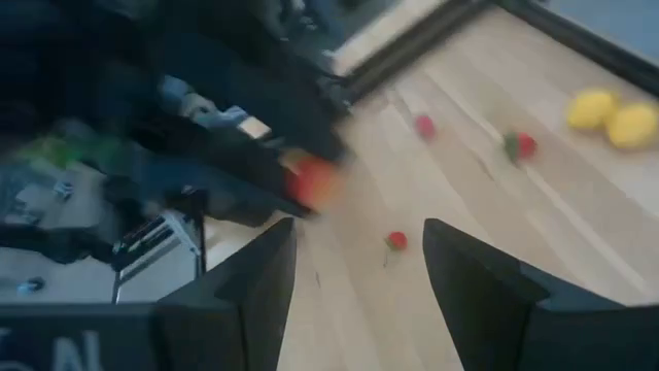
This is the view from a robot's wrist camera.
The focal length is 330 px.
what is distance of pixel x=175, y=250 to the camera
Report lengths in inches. ~28.8 inches
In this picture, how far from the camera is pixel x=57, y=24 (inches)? ~4.7 inches
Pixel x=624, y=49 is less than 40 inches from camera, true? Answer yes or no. yes
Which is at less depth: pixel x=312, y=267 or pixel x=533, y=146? pixel x=533, y=146
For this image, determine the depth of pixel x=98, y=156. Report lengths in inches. ~6.0 inches
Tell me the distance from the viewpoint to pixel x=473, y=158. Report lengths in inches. ~18.4 inches
